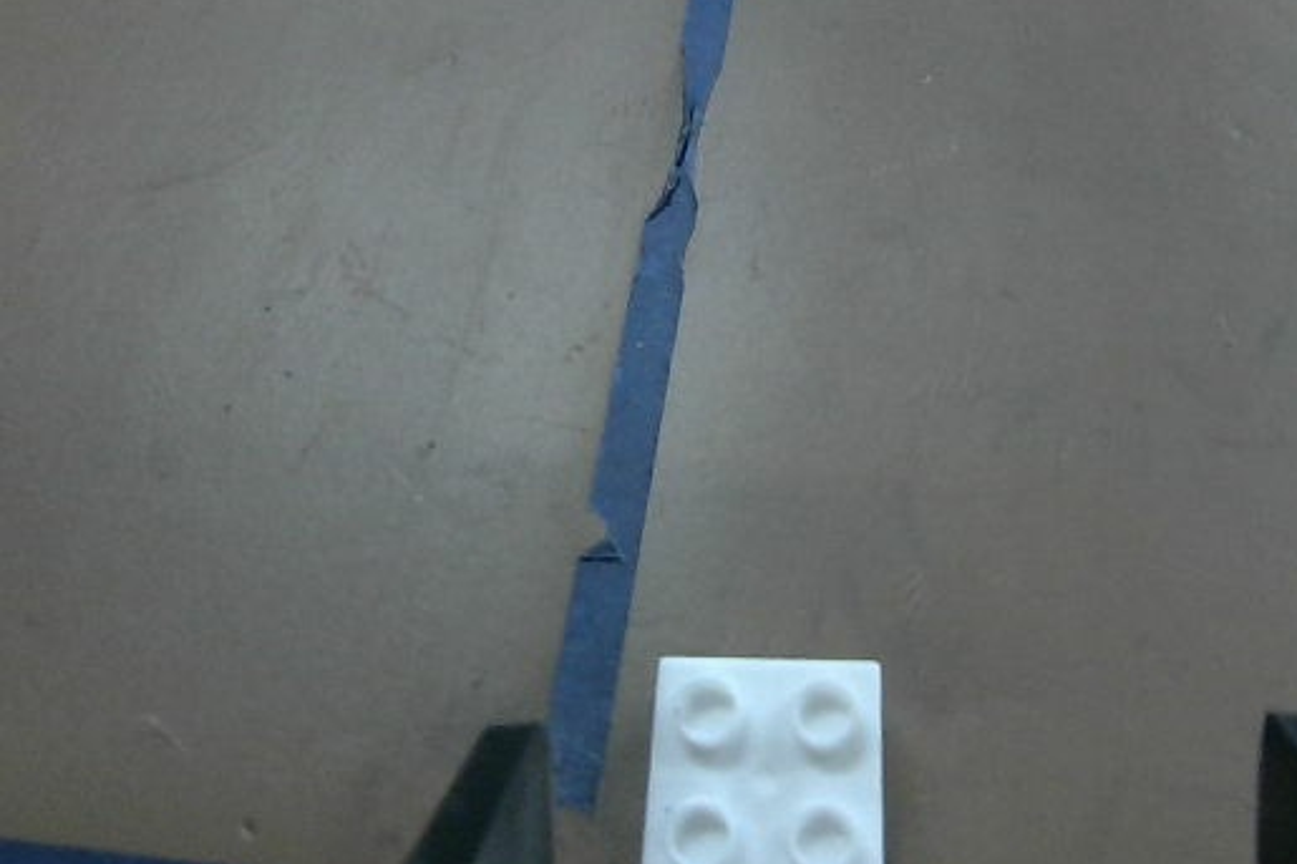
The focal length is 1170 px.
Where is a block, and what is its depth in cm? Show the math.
Location: (764, 819)
Edges: (650, 784), (879, 788)
Size in the image = sqrt((879 - 650)**2 + (788 - 784)**2) = 229 px
Physical size ~ 3.1 cm
Depth = focal length * physical size / size in the image = 1170 * 3.1 / 229 = 15.8 cm
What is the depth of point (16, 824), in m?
0.18
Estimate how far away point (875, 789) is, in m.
0.16
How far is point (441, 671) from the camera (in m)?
0.19
